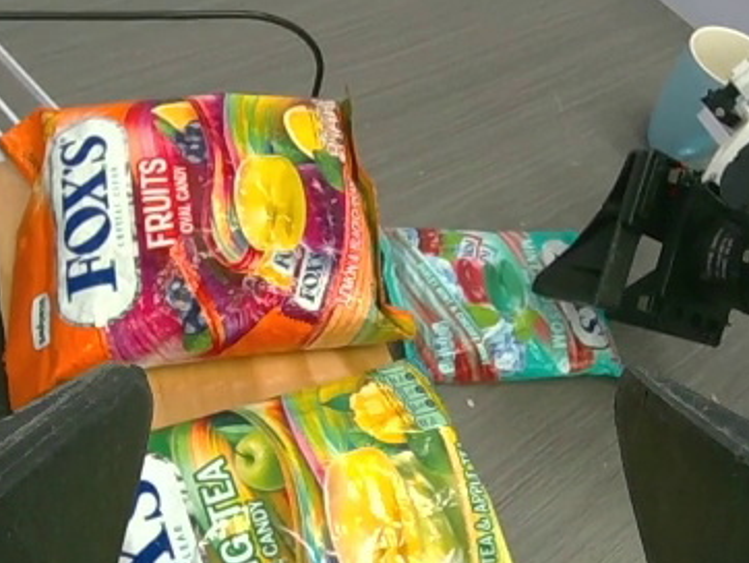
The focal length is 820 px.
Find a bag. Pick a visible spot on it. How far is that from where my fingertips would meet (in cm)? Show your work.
Where the fingertips would meet: pixel (381, 381), depth ≈ 14.9 cm
Bag: pixel (197, 226), depth ≈ 32.0 cm
Forward = object depth - fingertip depth = 32.0 - 14.9 = 17.1 cm
Right of the fingertips ≈ -7.6 cm
Down from the fingertips ≈ -4.0 cm
Distance = sqrt(forward^2 + right^2 + down^2) = sqrt(17.1^2 + (-7.6)^2 + (-4.0)^2) = 19.1 cm
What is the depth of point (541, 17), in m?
0.819
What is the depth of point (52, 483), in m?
0.106
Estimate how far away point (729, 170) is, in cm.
40.5
